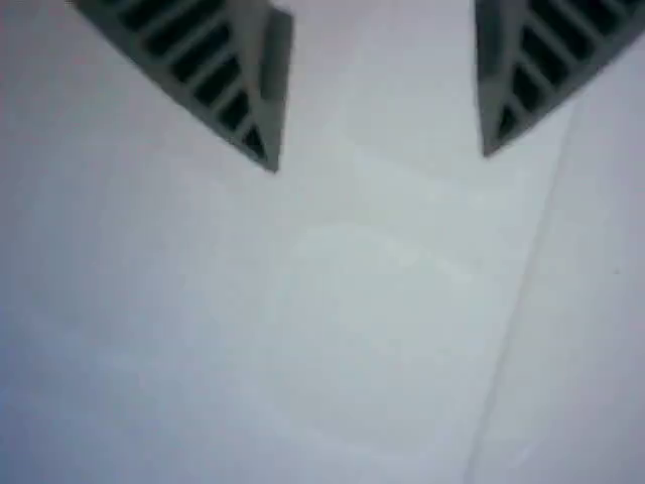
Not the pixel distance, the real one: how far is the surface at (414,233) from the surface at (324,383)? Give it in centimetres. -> Roughly 9.8cm.
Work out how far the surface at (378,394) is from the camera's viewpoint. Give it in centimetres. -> Roughly 26.2cm.
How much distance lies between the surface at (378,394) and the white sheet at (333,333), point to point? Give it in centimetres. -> Roughly 4.6cm.
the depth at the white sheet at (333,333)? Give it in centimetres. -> Roughly 25.4cm.
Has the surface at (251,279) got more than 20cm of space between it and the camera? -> Yes.
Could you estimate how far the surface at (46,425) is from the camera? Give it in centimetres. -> Roughly 24.8cm.
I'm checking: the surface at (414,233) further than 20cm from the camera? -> Yes.
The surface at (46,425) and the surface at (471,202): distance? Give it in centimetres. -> Roughly 25.9cm.
